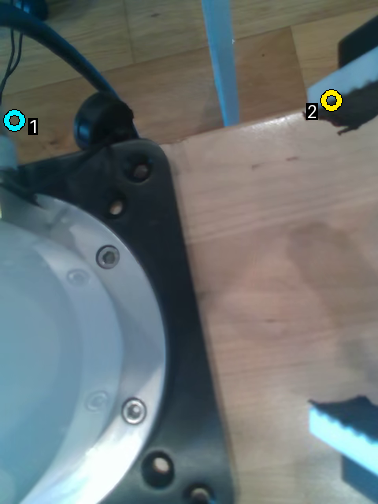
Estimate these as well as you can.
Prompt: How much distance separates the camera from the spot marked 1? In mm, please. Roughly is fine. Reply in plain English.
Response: Measured from the camera, the spot marked 1 is 1143 mm away.

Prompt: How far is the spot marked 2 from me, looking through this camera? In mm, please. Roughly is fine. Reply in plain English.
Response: The spot marked 2 is at a depth of 112 mm.

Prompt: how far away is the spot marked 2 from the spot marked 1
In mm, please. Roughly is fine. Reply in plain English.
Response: The real-world distance between the spot marked 1 and the spot marked 2 is approximately 1158 mm.

